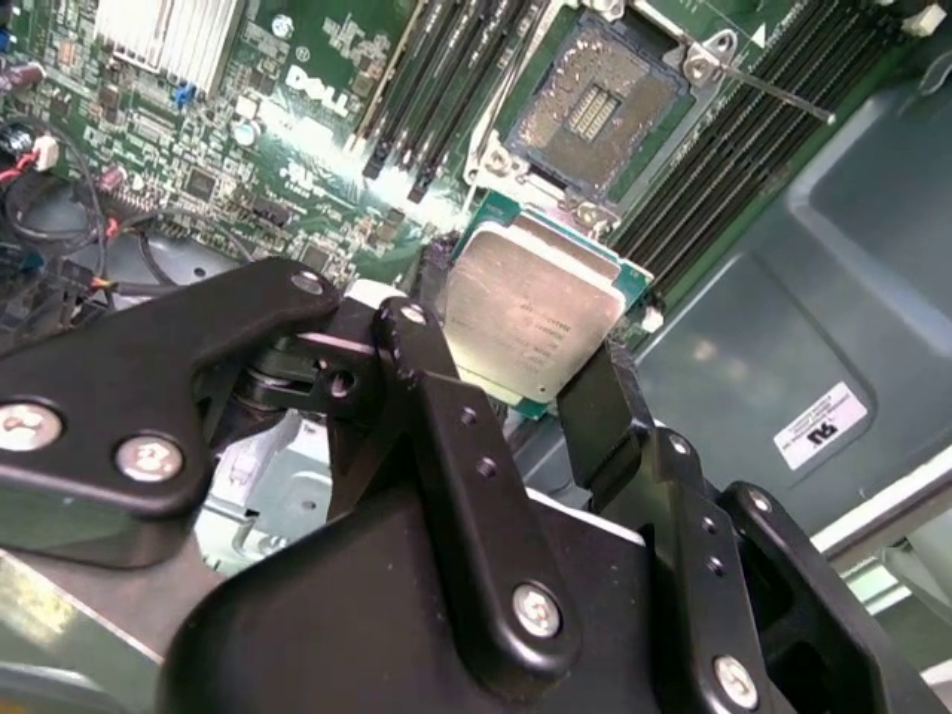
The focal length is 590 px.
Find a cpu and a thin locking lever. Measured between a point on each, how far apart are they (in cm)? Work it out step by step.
Cpu: pixel (533, 310), depth ≈ 14.7 cm
Thin locking lever: pixel (775, 87), depth ≈ 23.0 cm
Offset across the image ≈ 14.1 cm
Depth offset = 23.0 - 14.7 = 8.3 cm
Distance = √(offset across the image² + depth offset²) = √(14.1² + 8.3²) = 16.4 cm
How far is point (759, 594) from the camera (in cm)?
10.5
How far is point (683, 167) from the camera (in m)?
0.250
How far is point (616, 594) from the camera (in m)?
0.081
